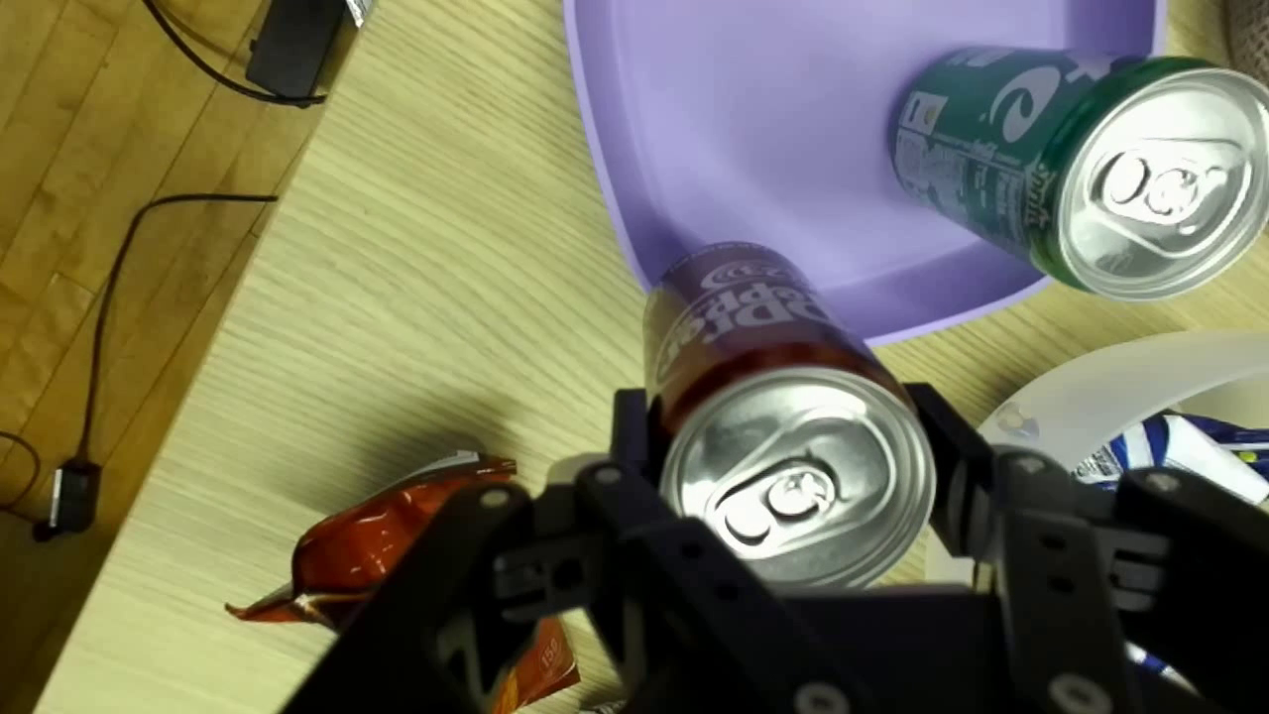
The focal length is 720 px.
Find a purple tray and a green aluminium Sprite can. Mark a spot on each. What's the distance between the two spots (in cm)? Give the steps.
Purple tray: pixel (738, 90), depth: about 25.3 cm
Green aluminium Sprite can: pixel (1086, 155), depth: about 16.3 cm
Offset across the image: about 8.1 cm
Depth offset = 25.3 - 16.3 = 9.0 cm
Distance = sqrt(offset across the image^2 + depth offset^2) = sqrt(8.1^2 + 9.0^2) = 12.1 cm
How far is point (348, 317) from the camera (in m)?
0.277
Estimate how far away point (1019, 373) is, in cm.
31.0
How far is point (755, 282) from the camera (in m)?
0.182
